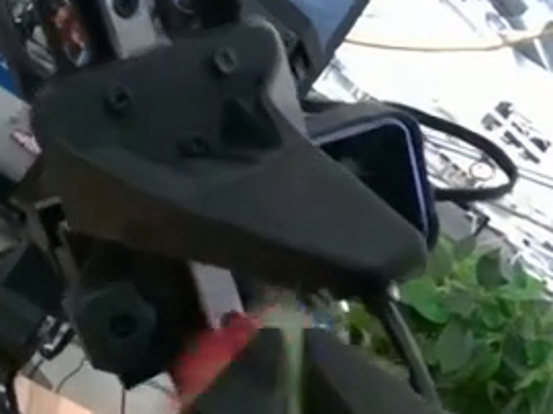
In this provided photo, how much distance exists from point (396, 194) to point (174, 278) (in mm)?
78

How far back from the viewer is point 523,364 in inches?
19.04

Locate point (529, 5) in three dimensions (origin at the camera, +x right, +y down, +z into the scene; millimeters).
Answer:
(1516, -1213, 4180)

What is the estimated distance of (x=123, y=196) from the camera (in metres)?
0.123

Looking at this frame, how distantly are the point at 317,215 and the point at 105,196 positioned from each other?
44 mm

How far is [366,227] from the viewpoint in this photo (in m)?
0.101

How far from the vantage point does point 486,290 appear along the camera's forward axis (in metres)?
0.504

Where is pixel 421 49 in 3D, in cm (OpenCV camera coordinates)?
(88.8, -96.9, 424.8)

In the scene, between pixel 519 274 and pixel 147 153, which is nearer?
pixel 147 153

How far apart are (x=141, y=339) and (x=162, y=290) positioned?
15mm

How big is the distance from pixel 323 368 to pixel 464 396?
0.433 m

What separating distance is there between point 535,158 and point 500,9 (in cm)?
97.3

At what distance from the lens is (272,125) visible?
0.441ft

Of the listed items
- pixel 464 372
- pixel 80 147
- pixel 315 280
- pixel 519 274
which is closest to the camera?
pixel 315 280

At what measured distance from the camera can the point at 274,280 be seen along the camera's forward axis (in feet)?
0.358

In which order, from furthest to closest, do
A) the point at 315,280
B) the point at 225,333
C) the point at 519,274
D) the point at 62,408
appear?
the point at 62,408
the point at 519,274
the point at 225,333
the point at 315,280

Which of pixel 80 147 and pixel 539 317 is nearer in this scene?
pixel 80 147

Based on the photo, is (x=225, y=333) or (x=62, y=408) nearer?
(x=225, y=333)

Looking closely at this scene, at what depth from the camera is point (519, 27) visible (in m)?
4.227

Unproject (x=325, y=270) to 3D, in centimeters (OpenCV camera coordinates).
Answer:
(0.7, 1.0, 10.0)

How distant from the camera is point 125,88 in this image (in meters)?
0.139

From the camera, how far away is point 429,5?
413.0 centimetres

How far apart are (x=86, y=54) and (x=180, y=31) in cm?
2.5
